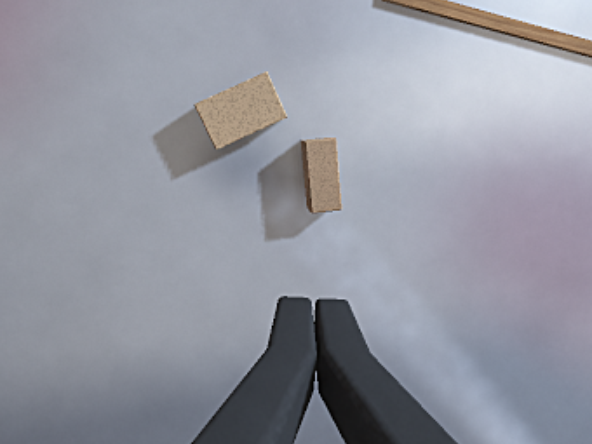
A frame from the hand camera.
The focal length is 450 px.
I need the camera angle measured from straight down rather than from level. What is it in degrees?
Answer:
14
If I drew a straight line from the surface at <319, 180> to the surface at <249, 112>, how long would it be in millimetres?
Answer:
67
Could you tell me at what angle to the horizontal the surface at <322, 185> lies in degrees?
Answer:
0
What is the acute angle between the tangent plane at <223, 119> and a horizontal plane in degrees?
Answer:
0
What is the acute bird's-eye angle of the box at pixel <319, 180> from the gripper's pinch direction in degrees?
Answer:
81
